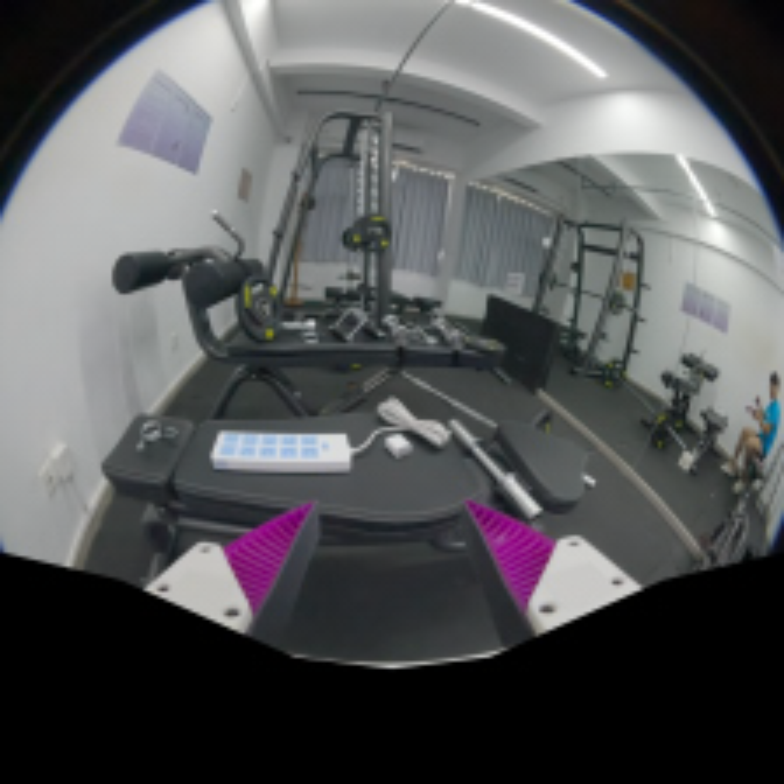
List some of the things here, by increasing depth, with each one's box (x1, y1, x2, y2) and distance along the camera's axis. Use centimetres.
white power strip: [210, 430, 354, 472], 56.9 cm
black weight bench: [102, 413, 588, 578], 58.6 cm
silver metal bar: [448, 420, 542, 522], 68.7 cm
grey curtain: [301, 161, 448, 276], 417.0 cm
grey curtain: [455, 186, 553, 298], 469.5 cm

